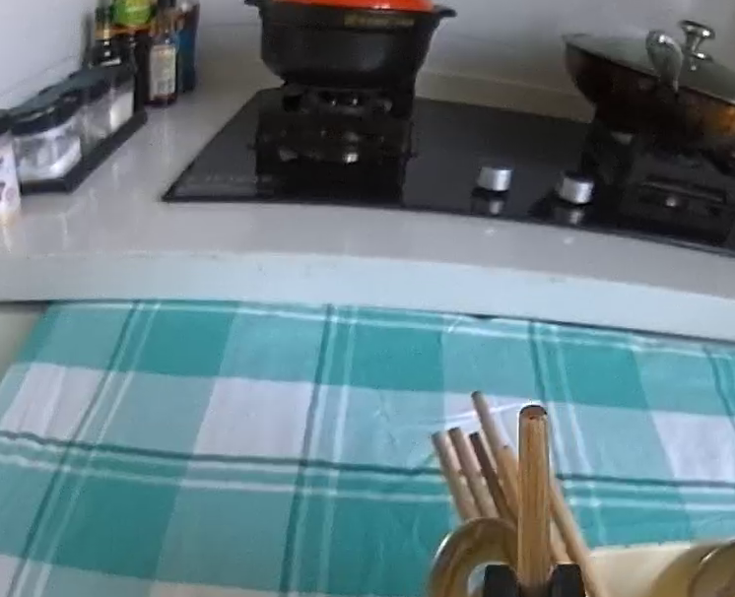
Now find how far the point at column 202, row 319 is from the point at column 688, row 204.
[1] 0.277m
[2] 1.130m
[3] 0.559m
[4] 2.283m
3
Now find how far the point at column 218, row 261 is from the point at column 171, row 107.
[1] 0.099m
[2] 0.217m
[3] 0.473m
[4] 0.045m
3
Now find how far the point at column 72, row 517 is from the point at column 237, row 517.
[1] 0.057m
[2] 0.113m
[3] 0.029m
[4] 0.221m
2
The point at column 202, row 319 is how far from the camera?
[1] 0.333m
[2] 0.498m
2
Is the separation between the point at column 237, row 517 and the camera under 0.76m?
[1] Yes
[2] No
1
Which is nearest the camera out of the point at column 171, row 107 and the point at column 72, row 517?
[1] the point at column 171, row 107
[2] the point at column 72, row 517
2
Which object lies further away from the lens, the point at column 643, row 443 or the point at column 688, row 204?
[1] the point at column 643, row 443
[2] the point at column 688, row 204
2
